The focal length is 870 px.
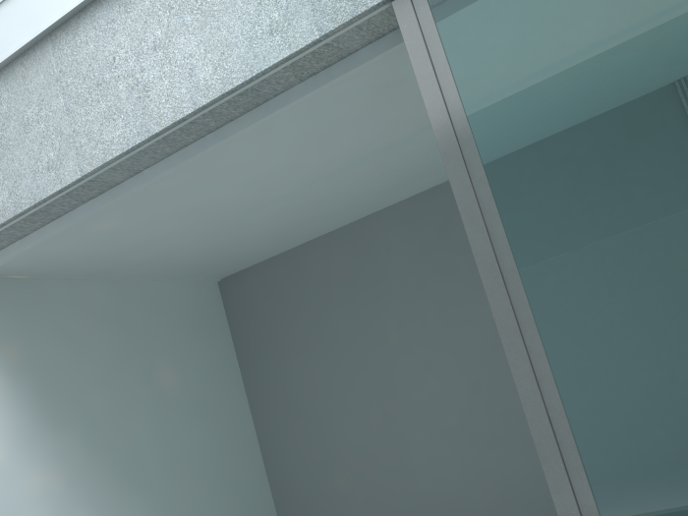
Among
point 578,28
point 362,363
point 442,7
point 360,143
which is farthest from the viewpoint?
point 362,363

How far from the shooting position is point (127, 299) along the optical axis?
4.74 m

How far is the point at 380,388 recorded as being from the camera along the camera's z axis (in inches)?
191

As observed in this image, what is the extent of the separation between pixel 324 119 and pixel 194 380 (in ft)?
7.31

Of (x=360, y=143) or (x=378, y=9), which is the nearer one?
(x=378, y=9)

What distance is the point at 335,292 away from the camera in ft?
16.4

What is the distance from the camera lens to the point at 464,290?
15.1ft

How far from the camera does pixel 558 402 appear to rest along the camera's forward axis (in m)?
2.33

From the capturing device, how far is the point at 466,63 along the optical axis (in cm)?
249

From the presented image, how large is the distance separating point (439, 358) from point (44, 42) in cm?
254

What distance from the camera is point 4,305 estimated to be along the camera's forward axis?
4034mm

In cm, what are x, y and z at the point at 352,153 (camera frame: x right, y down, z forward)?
(3, -45, 378)

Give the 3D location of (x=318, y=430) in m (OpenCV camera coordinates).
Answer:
(-0.15, 1.00, 5.04)

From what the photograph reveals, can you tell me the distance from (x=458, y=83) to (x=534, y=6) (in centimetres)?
28

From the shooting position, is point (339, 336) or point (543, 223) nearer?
point (543, 223)

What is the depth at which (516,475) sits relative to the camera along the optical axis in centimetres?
444

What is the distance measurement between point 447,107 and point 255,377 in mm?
3124

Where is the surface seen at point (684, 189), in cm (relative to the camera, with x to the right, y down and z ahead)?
(83, -17, 219)

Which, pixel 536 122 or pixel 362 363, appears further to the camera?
pixel 362 363

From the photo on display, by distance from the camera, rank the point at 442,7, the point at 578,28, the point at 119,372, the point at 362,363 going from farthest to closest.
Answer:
1. the point at 362,363
2. the point at 119,372
3. the point at 442,7
4. the point at 578,28

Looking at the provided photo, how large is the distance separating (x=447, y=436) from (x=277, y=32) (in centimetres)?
259

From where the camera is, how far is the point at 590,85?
2311 mm

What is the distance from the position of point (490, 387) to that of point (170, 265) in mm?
1834
